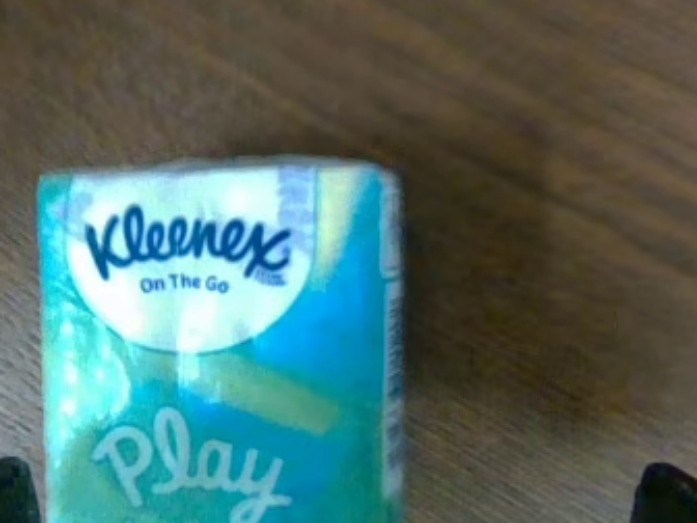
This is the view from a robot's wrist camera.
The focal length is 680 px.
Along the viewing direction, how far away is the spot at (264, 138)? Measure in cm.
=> 13.4
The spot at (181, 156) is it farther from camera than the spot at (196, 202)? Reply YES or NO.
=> YES
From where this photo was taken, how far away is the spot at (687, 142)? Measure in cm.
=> 12.2
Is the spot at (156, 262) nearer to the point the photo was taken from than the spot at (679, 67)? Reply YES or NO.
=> YES
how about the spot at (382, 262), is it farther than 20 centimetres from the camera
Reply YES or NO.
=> NO
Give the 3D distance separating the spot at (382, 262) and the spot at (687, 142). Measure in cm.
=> 6.9
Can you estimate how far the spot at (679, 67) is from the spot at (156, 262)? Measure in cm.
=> 9.8
